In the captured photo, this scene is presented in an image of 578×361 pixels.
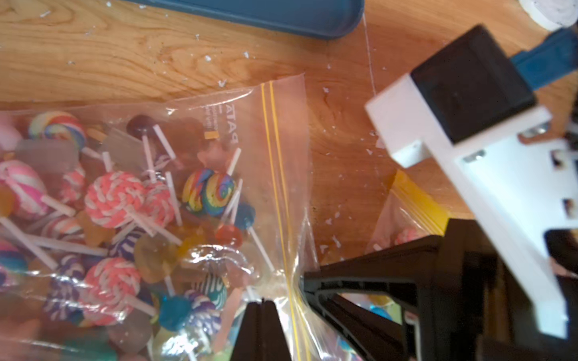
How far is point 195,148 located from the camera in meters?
0.155

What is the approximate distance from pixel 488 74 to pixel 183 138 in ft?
0.467

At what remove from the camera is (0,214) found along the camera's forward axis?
10.1 cm

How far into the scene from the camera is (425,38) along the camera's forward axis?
0.835ft

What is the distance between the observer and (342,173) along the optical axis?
20.0 cm

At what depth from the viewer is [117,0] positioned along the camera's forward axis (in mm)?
144

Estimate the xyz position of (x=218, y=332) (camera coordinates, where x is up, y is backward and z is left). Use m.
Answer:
(-0.071, -0.136, 0.036)

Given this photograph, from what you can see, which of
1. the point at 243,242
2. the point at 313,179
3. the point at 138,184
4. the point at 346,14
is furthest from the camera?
the point at 346,14

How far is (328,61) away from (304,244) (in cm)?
12.8

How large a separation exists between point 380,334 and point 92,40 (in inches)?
8.84

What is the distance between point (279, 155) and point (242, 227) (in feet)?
0.167

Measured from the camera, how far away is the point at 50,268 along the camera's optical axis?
0.108 m

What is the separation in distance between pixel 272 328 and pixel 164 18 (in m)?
0.171

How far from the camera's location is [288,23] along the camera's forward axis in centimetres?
19.1

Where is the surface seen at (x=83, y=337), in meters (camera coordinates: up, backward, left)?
(-0.064, -0.110, 0.089)

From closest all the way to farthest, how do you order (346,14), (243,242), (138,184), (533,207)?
(533,207)
(138,184)
(243,242)
(346,14)

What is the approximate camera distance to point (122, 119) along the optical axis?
140 millimetres

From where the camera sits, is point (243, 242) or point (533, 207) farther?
point (243, 242)

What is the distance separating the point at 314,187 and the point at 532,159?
10.9cm

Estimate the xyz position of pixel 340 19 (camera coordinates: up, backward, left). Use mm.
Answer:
(119, -211, -40)

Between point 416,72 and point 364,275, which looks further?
point 364,275

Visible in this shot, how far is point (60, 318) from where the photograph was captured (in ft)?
0.354

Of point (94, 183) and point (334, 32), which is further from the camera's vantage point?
point (334, 32)
